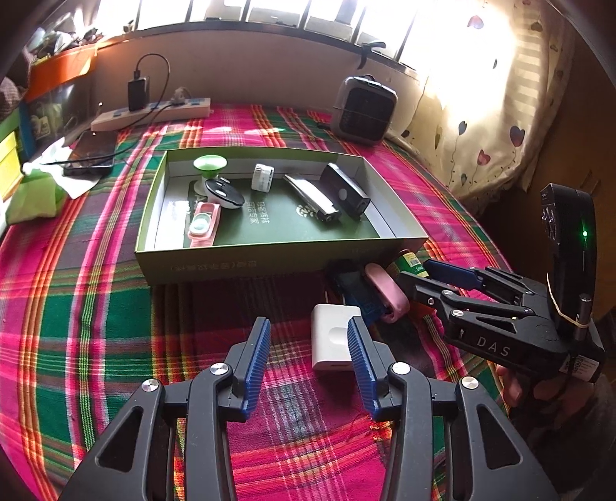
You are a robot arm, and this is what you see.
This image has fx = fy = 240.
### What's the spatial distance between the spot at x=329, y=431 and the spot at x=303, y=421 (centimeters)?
~1.7 cm

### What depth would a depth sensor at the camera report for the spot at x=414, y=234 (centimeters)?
22.4 cm, roughly.

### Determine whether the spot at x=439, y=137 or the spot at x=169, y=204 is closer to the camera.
The spot at x=169, y=204 is closer to the camera.

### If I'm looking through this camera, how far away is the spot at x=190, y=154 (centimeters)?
The camera is 21.2 cm from the spot at x=190, y=154.

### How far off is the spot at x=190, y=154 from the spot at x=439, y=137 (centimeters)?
Straight line: 64.5 cm.

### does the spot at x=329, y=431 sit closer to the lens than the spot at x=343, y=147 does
Yes

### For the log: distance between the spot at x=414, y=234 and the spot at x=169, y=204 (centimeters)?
Somewhere around 24.3 cm.

